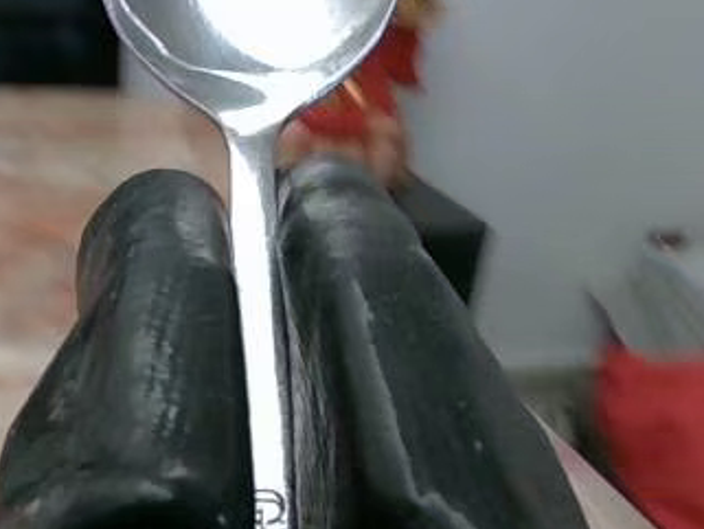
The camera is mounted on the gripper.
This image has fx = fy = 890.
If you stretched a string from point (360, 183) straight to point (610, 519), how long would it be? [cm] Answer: Roughly 29.8 cm.
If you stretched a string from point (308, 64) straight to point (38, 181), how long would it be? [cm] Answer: Roughly 52.5 cm.
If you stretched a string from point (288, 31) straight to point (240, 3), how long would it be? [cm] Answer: Roughly 0.7 cm.
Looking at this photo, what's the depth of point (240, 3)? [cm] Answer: Roughly 11.2 cm.
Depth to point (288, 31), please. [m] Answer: Roughly 0.112 m.
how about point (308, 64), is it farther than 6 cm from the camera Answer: Yes.
